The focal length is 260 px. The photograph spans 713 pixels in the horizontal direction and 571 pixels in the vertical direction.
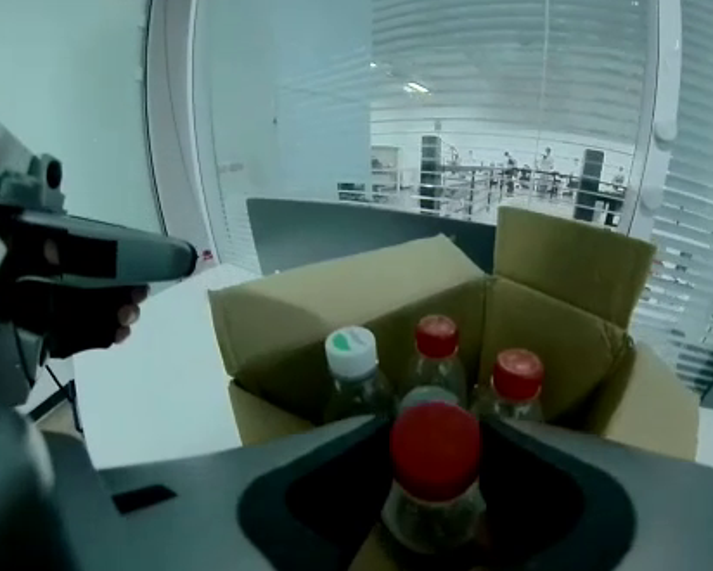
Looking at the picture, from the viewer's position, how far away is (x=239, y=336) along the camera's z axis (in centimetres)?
21.4

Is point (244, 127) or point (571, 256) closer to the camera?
point (571, 256)

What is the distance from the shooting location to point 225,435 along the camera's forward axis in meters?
0.375

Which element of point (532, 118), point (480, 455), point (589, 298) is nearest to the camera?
point (480, 455)

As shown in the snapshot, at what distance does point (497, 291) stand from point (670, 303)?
1.002 feet

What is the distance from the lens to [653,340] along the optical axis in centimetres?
24.7

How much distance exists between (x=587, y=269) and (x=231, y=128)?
1000mm

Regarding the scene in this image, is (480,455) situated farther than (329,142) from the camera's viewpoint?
No

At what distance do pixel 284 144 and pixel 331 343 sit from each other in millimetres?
659

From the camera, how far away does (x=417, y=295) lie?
26.9 cm

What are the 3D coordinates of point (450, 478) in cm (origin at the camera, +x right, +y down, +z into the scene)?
(2.7, 6.4, 7.0)

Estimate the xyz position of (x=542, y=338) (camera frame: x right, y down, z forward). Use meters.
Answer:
(0.211, 0.063, 0.245)

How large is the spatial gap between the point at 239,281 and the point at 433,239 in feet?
2.316

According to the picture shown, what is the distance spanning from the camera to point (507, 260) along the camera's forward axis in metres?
0.265

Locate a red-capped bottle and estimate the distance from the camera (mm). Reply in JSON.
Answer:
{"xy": [436, 449], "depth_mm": 76}

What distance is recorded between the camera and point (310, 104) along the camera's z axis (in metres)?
0.560

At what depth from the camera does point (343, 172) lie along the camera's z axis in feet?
1.906

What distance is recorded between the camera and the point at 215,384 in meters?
0.468
